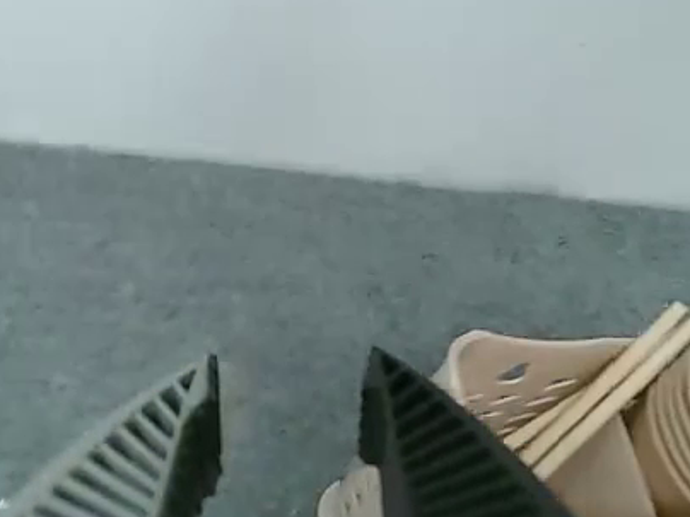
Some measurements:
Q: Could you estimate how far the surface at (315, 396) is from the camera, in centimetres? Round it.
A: around 41 centimetres
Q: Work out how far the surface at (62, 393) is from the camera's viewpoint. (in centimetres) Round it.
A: around 37 centimetres
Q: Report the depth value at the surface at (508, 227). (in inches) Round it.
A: around 21 inches
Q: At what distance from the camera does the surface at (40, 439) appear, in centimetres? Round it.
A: around 35 centimetres
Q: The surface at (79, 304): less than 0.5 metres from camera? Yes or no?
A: yes
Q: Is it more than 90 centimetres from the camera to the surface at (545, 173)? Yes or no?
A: no
